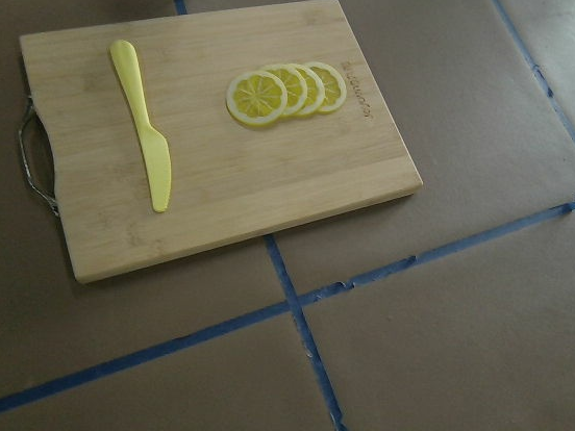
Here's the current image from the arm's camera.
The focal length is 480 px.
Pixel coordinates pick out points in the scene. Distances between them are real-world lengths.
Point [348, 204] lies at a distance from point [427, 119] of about 15.5 centimeters.
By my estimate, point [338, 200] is 45.8 centimeters from the camera.
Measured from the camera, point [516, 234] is 50.1 centimeters away.
